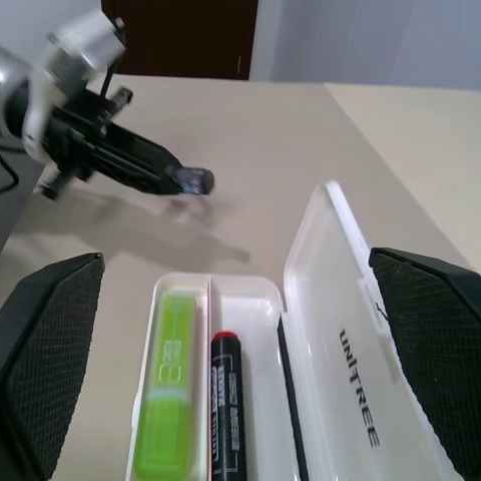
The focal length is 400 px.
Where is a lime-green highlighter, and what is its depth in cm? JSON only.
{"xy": [163, 441], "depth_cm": 18.6}
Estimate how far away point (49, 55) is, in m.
0.228
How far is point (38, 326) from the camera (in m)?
0.066
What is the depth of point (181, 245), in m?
0.320
